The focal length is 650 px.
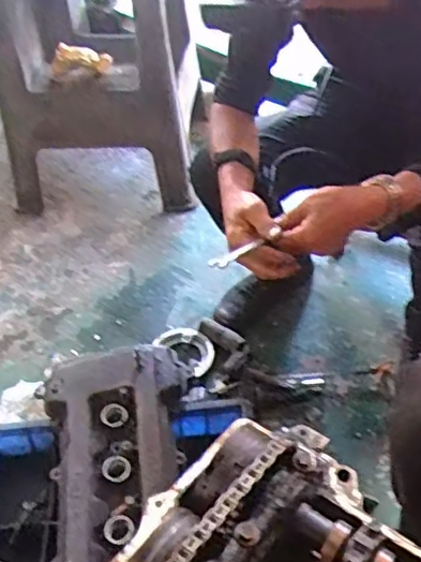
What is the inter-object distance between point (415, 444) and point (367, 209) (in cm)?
28.6

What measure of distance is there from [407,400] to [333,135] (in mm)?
626

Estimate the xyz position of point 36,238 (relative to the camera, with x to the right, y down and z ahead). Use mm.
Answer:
(-405, -99, 1535)

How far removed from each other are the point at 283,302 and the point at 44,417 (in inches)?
20.90

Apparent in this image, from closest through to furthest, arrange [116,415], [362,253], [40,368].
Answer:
[116,415] < [40,368] < [362,253]

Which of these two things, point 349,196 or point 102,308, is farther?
point 102,308

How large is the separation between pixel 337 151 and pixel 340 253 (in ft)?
1.11

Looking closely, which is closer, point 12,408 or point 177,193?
point 12,408

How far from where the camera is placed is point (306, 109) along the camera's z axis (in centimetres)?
117.0

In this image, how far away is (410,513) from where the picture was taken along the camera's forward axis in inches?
28.21

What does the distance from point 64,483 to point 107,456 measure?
72mm

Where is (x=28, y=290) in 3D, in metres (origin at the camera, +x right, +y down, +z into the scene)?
(-0.391, 0.019, 1.414)

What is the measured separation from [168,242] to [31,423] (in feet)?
1.98

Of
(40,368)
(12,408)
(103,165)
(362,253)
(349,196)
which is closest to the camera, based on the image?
(349,196)

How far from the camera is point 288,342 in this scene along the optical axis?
4.206 ft

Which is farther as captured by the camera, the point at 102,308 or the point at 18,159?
the point at 18,159

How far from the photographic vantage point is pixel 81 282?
1.44 metres

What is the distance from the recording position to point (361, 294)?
137.8cm

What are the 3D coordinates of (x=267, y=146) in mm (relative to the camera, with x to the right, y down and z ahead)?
(98, -232, 1114)

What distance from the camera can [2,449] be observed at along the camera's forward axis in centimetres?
104.3

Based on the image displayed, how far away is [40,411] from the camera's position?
105.3 centimetres

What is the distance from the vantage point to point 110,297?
4.458 feet

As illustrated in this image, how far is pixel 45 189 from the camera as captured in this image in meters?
1.65
